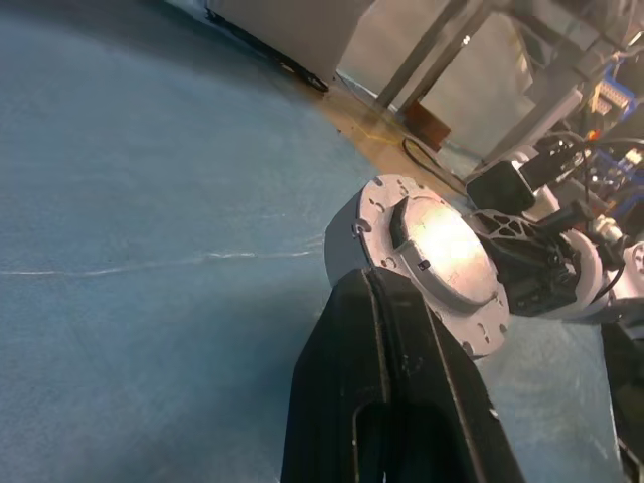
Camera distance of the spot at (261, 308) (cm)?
22.5
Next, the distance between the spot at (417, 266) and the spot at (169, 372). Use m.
0.112
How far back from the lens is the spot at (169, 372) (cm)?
16.4
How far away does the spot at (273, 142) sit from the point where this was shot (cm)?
42.0
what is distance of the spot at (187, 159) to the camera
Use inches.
11.7
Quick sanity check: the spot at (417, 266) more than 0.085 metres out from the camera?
yes
